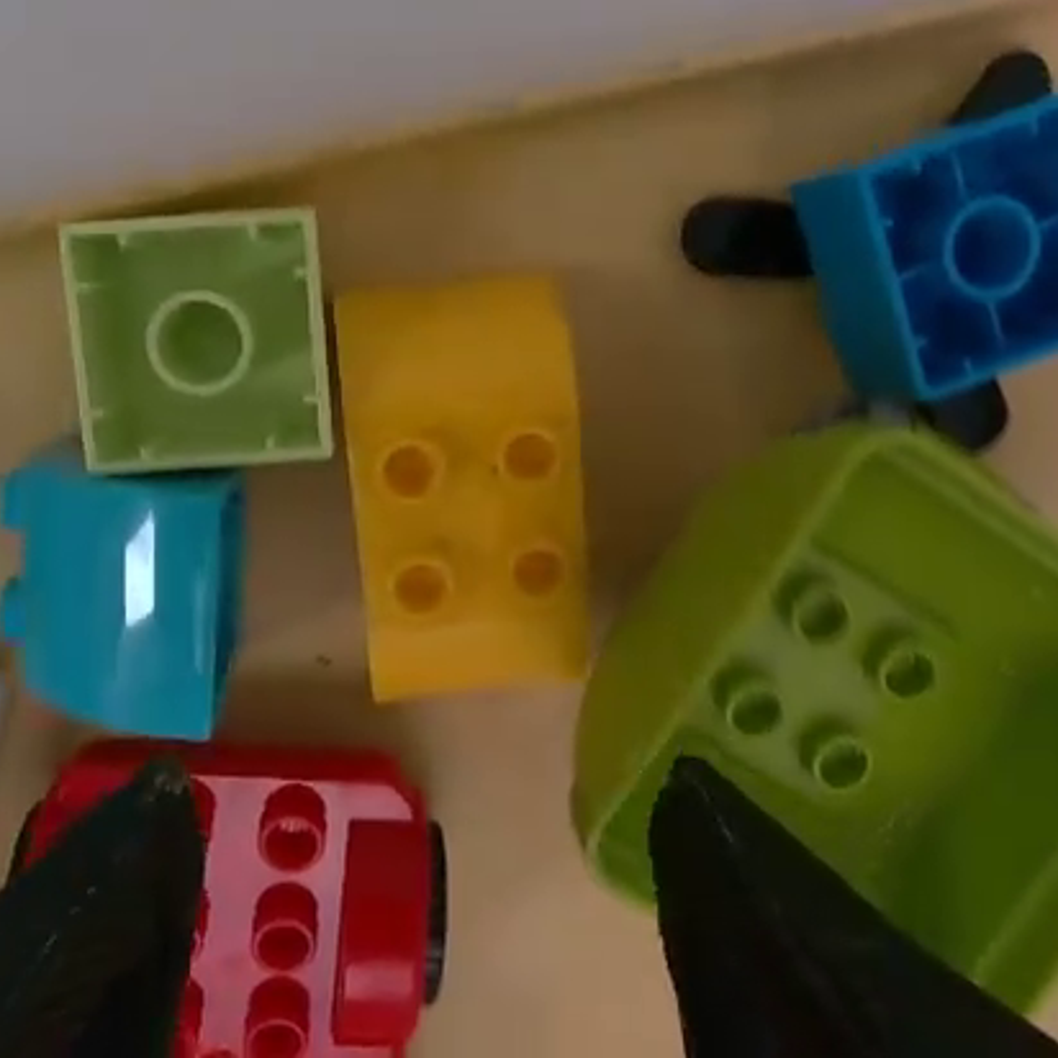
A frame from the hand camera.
the yellow block at (x=455, y=371) aperture needed	3cm
the yellow block at (x=455, y=371) end-to-end length	6cm
grip width for the green block at (x=199, y=332)	3cm
the yellow block at (x=455, y=371) z distance from camera	14cm
depth reading for the red block at (x=319, y=928)	15cm
direct distance the red block at (x=319, y=928)–the yellow block at (x=455, y=371)	8cm
